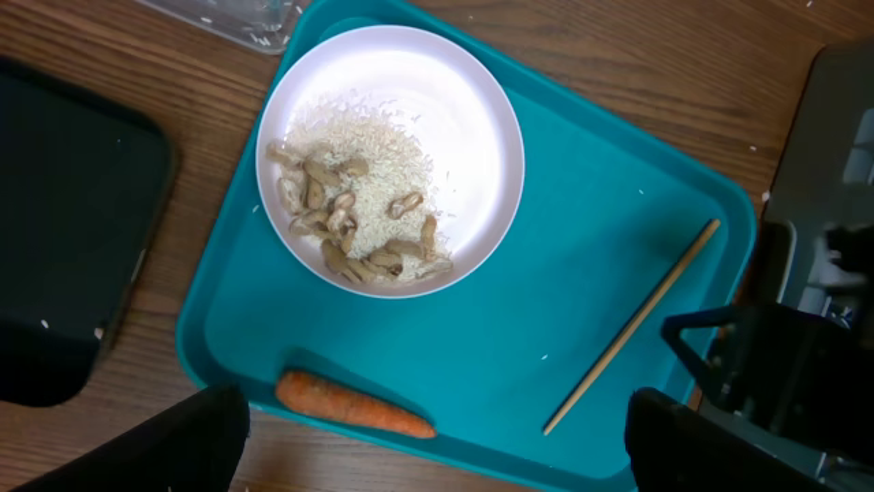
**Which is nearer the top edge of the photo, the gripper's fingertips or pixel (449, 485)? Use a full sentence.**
The gripper's fingertips are nearer the top of the photo than pixel (449, 485).

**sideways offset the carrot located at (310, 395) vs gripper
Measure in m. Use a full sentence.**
The off-center distance of the carrot located at (310, 395) from the gripper centerline is 0.088 m to the left.

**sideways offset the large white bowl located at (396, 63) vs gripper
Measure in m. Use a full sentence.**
The off-center distance of the large white bowl located at (396, 63) from the gripper centerline is 0.029 m to the left.

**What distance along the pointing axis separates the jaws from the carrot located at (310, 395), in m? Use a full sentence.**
The axial distance from the jaws to the carrot located at (310, 395) is 0.161 m.

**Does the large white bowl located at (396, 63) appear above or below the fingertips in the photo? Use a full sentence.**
The large white bowl located at (396, 63) appears above the fingertips in the photo.

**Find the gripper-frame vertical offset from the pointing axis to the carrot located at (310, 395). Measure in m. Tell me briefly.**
It's 0.156 m down in the gripper's frame.

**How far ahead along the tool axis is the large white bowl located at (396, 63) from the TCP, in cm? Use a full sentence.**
Projected onto the approach axis, the distance from the fingertips to the large white bowl located at (396, 63) comes to 26.4 cm.

